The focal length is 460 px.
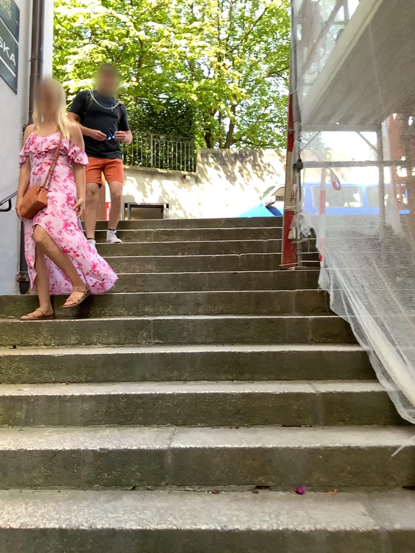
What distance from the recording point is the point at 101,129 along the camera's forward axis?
4.26m

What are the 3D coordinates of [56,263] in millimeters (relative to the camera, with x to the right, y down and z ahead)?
(-1038, -78, 3146)

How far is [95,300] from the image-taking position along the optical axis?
11.1ft

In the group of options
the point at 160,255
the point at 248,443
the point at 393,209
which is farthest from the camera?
the point at 160,255

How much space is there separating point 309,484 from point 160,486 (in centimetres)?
62

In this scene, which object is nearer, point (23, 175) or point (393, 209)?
point (393, 209)

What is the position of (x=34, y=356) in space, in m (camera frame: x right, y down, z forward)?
(-1.02, 0.48, 2.70)

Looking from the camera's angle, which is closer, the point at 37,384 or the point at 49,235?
the point at 37,384

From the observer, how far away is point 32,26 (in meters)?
3.98

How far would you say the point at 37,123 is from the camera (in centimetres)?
323

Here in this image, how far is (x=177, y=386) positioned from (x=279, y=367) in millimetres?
607

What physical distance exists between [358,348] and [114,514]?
5.16ft

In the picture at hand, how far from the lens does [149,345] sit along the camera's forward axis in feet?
9.32

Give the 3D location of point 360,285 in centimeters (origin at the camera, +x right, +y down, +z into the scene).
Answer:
(83, 6, 252)

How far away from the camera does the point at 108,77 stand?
427 cm

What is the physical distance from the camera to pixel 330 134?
9.85ft

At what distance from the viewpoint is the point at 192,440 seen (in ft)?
6.46

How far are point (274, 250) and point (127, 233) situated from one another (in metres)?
1.52

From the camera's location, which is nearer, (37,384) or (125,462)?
(125,462)

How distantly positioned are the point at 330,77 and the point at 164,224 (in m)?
2.39

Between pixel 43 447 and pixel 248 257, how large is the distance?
2500 millimetres

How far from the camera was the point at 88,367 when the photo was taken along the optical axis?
265cm

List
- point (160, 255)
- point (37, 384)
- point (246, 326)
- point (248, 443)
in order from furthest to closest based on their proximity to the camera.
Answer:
point (160, 255), point (246, 326), point (37, 384), point (248, 443)
